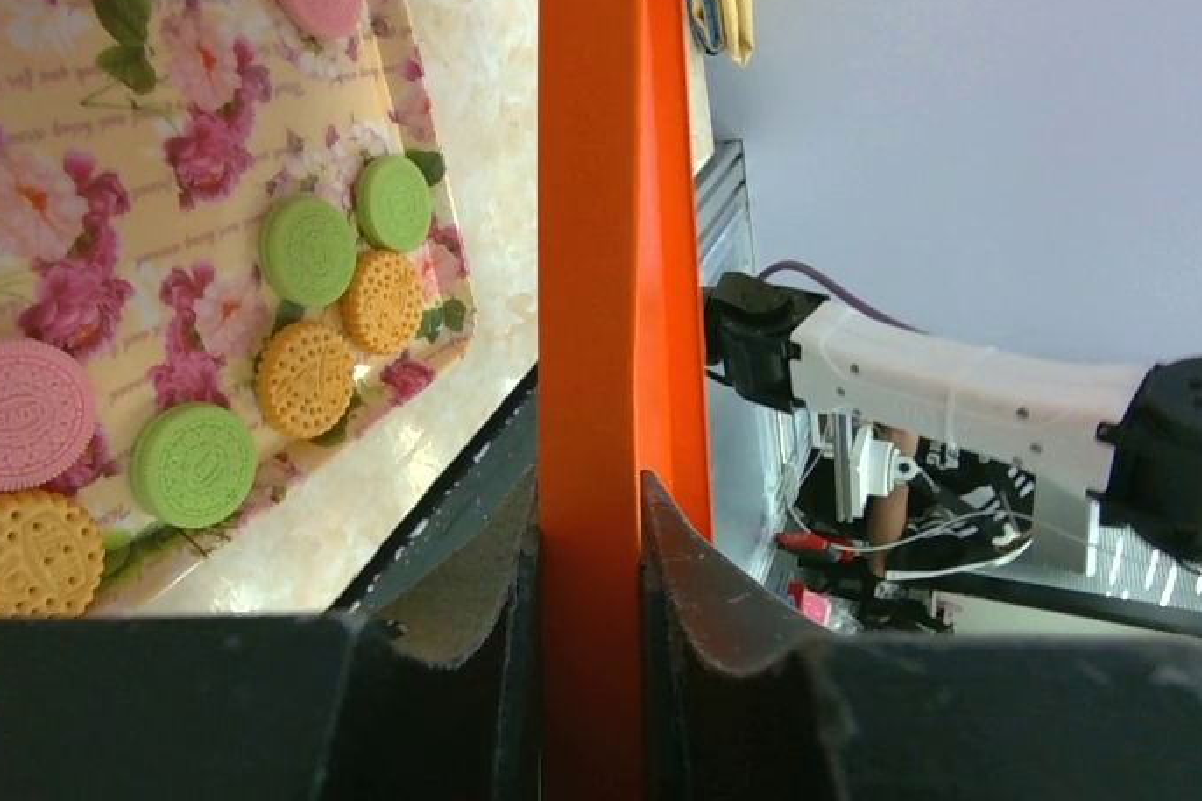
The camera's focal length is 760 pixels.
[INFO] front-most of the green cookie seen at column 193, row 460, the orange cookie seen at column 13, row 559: the orange cookie
